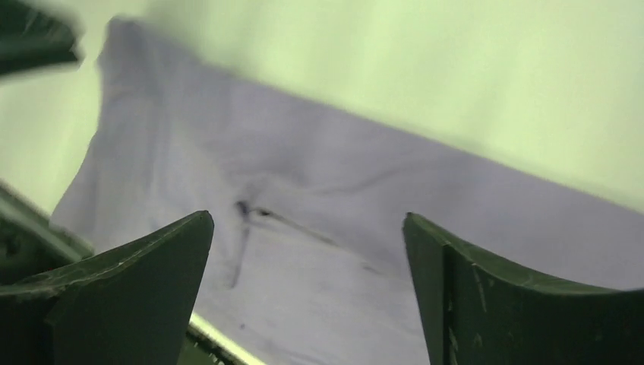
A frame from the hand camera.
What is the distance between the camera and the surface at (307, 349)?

267 mm

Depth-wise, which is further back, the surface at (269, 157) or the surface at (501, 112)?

the surface at (269, 157)

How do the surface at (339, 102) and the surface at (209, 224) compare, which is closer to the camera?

the surface at (209, 224)

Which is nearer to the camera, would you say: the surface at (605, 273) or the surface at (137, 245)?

the surface at (137, 245)

